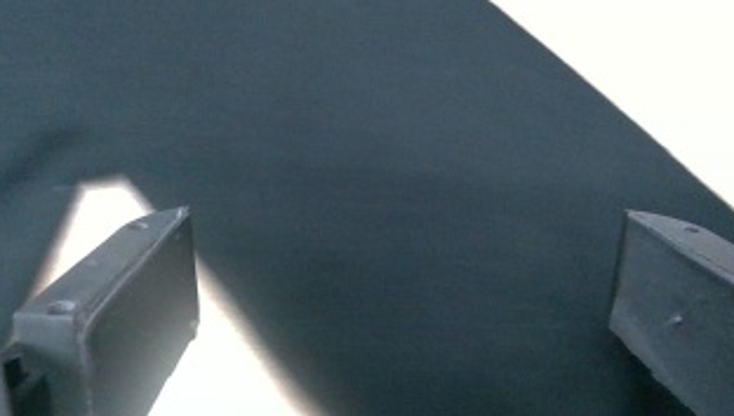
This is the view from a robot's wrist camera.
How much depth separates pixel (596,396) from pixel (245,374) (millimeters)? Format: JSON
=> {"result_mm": 22}
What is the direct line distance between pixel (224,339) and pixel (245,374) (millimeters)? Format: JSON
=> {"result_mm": 10}
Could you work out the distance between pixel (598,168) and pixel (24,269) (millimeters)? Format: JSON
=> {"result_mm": 154}
